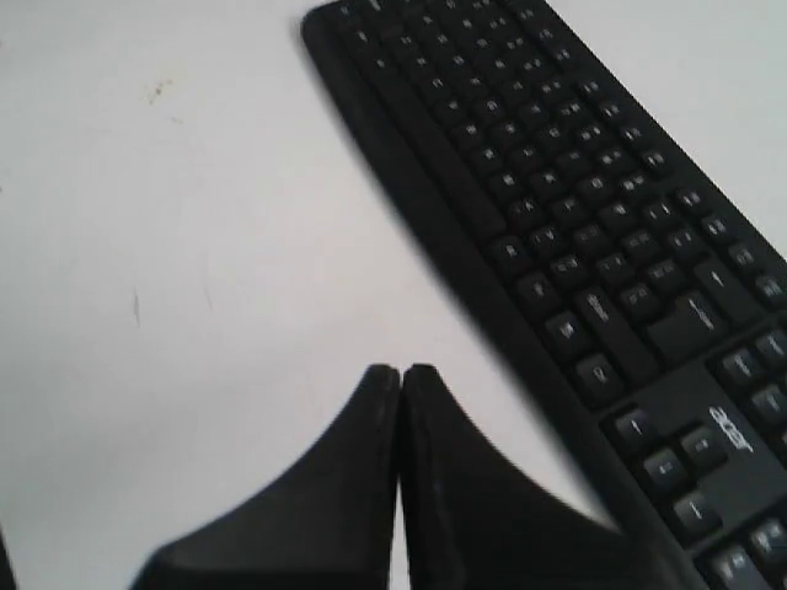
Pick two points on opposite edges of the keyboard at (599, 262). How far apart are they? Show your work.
Actual span ≈ 14.0 cm
Opposite edges: (490, 341), (711, 183)
Apparent span = √((711 - 490)² + (341 - 183)²) = 272 px
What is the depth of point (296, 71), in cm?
36.6
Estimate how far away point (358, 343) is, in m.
0.29
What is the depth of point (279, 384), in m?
0.28
